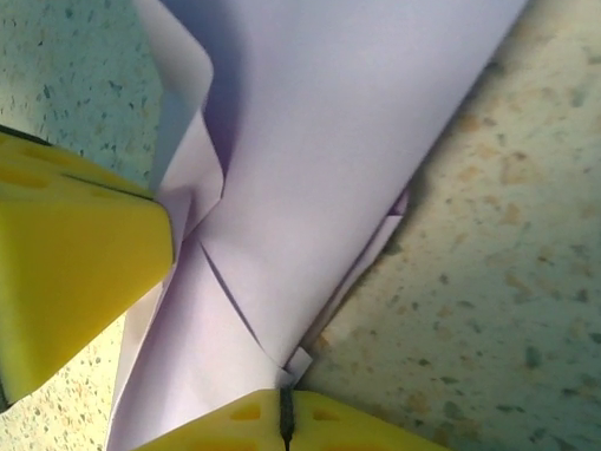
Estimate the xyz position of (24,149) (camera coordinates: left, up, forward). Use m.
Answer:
(0.058, 0.016, 0.095)

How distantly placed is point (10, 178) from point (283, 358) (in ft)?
0.20

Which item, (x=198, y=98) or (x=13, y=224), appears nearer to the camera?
(x=13, y=224)

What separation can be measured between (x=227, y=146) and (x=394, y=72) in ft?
0.12

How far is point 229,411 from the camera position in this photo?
7.8 centimetres

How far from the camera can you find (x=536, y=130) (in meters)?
0.07

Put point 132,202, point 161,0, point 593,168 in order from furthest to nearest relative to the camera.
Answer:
point 161,0, point 132,202, point 593,168

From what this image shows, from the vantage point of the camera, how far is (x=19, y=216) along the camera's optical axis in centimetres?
6.5

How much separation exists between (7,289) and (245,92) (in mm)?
54

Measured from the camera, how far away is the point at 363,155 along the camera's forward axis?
0.08 meters

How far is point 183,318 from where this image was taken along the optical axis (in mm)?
106

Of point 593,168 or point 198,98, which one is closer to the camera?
point 593,168

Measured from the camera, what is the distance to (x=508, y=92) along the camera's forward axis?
0.220ft

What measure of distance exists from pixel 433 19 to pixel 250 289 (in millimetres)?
58

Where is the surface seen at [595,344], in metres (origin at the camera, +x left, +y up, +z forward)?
(-0.040, -0.016, 0.062)

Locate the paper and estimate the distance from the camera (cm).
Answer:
[352,134], 7.8 cm

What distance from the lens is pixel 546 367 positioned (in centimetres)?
6.6

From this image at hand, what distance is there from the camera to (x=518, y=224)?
0.221 ft
